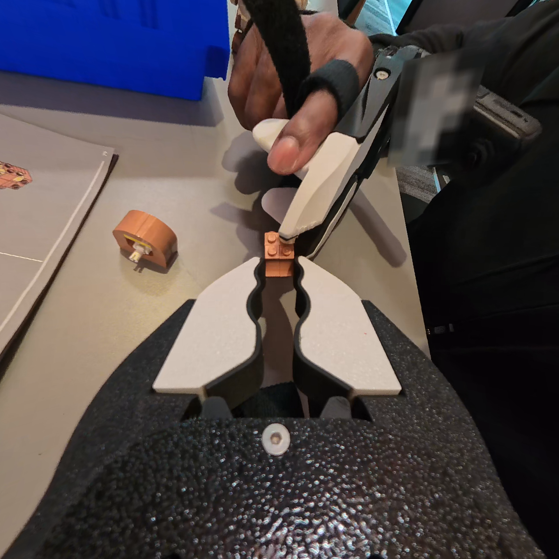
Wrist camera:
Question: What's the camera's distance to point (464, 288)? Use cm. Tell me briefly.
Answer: Point (464, 288) is at a depth of 22.8 cm.

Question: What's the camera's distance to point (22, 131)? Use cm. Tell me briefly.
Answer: Point (22, 131) is at a depth of 15.7 cm.

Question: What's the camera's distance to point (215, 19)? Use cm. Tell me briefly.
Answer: Point (215, 19) is at a depth of 16.9 cm.

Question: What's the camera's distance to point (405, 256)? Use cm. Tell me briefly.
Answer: Point (405, 256) is at a depth of 25.7 cm.

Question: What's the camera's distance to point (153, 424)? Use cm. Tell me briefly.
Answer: Point (153, 424) is at a depth of 5.5 cm.

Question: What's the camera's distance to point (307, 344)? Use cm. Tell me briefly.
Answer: Point (307, 344) is at a depth of 7.5 cm.

